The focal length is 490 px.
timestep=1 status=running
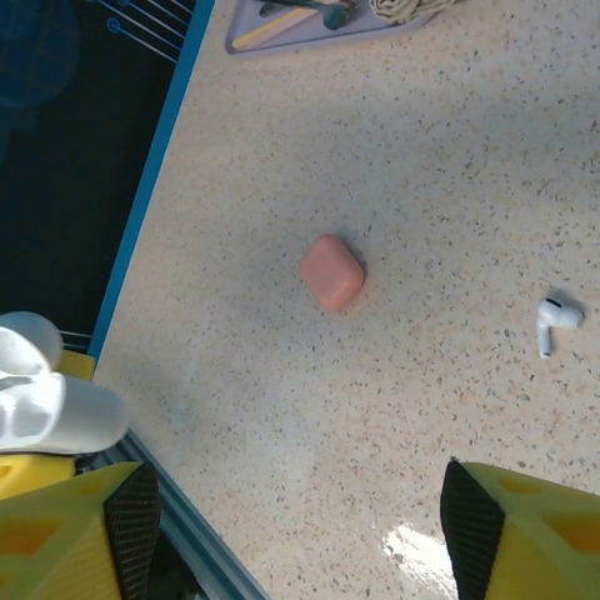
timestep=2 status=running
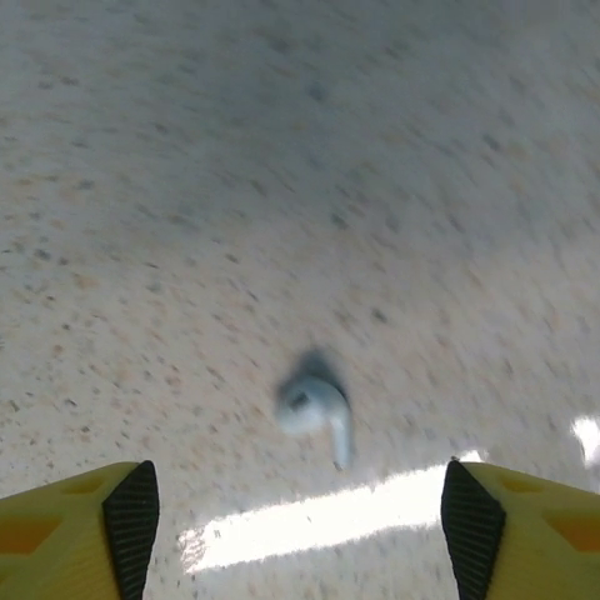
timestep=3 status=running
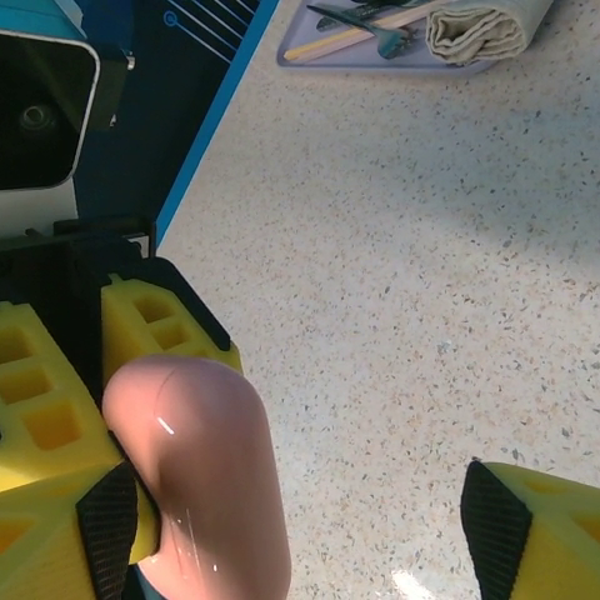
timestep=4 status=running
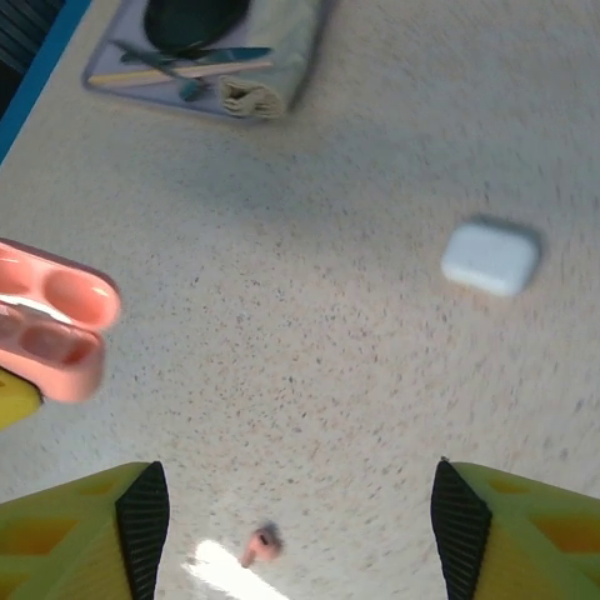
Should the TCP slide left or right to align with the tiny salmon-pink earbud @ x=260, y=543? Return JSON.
{"estimate": "left"}
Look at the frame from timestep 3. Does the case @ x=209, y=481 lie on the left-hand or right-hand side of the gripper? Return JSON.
{"estimate": "left"}
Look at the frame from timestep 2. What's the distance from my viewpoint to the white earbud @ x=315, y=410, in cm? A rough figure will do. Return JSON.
{"estimate_cm": 15}
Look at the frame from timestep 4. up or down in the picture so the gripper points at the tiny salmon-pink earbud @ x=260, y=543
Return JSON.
{"estimate": "down"}
